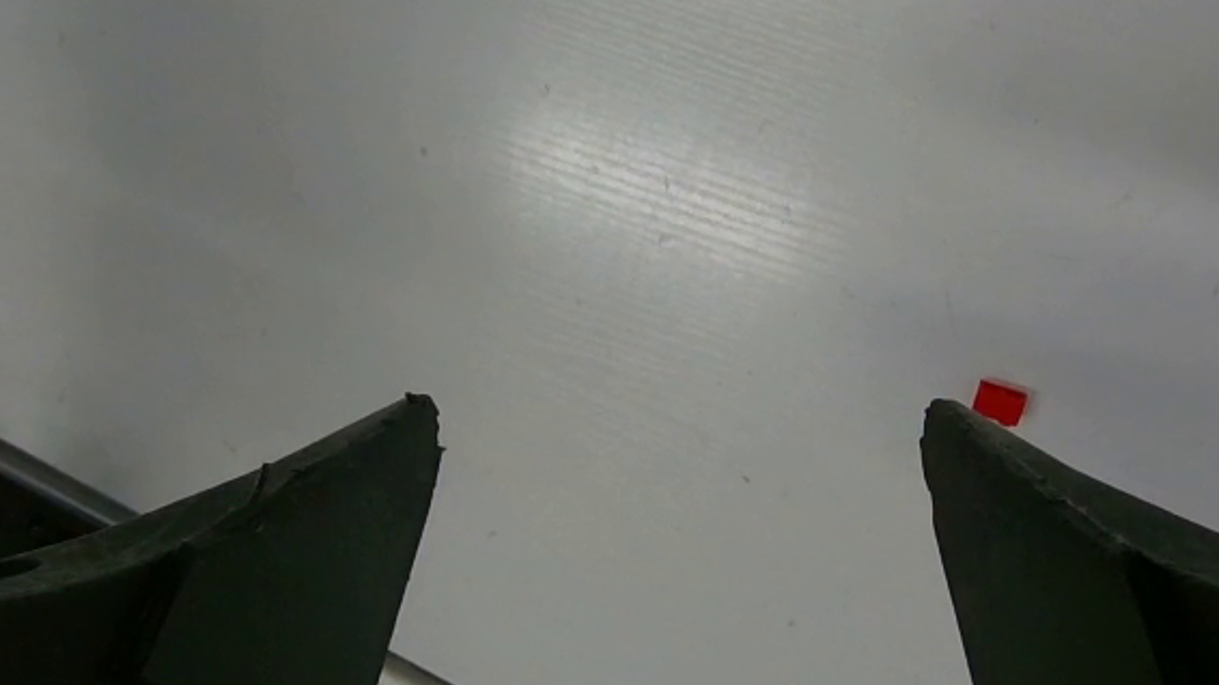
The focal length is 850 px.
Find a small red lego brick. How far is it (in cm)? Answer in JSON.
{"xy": [1002, 401], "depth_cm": 28.4}
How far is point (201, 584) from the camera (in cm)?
8.2
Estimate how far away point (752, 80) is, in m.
0.282
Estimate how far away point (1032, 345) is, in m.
0.278
